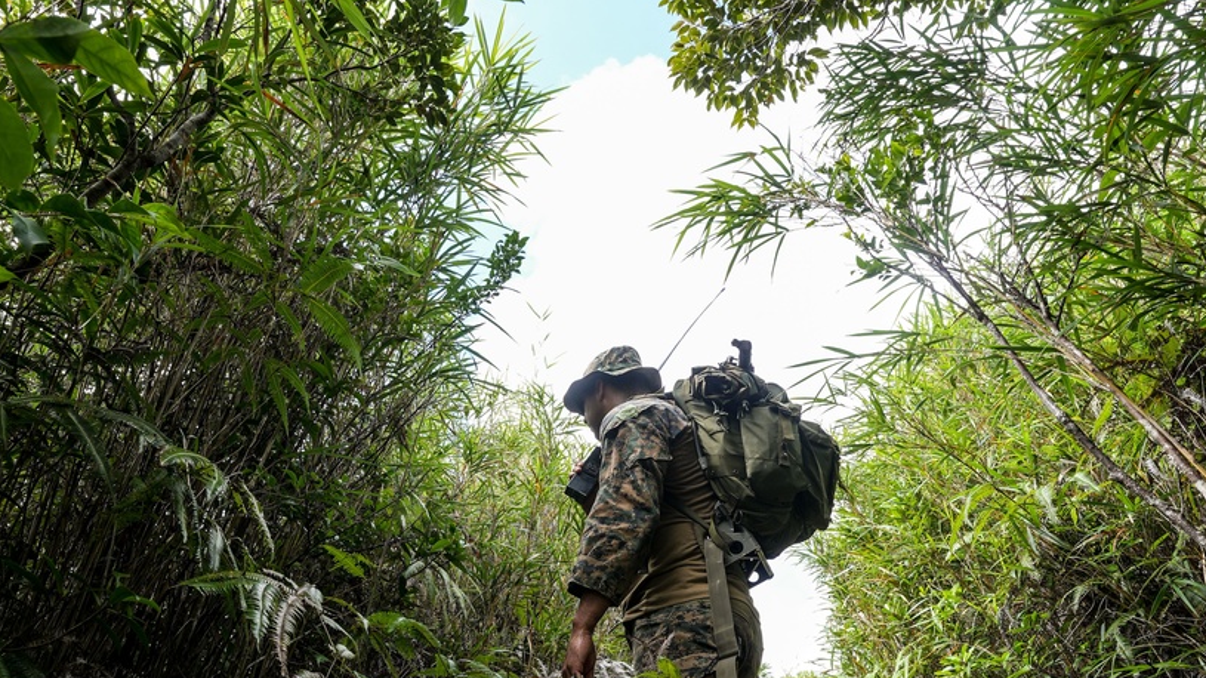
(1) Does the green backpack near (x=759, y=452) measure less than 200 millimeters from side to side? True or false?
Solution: false
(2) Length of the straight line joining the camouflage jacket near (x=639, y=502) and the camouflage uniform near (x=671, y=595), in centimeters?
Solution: approx. 31.9 centimeters
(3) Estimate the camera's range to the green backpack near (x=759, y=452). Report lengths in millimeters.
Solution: approx. 2724 millimeters
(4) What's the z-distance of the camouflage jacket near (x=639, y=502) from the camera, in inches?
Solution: approx. 99.7 inches
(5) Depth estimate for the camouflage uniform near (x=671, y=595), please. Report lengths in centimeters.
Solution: approx. 268.5 centimeters
